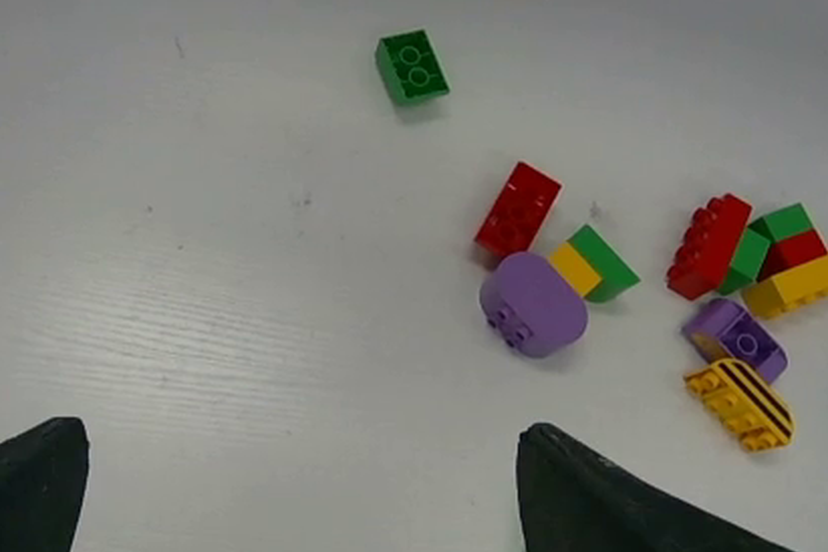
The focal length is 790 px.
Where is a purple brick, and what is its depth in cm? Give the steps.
Pixel: (536, 311)
Edge pixels: (496, 269), (567, 345)
Apparent span = √((567 - 496)² + (345 - 269)²) = 104 px
Real span ≈ 6.0 cm
Distance from the camera = focal length × real span / apparent span = 790 × 6.0 / 104 = 45.6 cm
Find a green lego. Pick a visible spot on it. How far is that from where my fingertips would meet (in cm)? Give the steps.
Where the fingertips would meet: pixel (295, 438), depth ≈ 14.9 cm
Green lego: pixel (405, 55), depth ≈ 50.1 cm
Forward = object depth - fingertip depth = 50.1 - 14.9 = 35.2 cm
Right of the fingertips ≈ 5.7 cm
Down from the fingertips ≈ -20.4 cm
Total distance = √(forward² + right² + down²) = √(35.2² + 5.7² + (-20.4)²) = 41.1 cm
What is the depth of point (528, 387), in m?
0.473
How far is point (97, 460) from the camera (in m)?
0.427
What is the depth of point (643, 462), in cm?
46.9
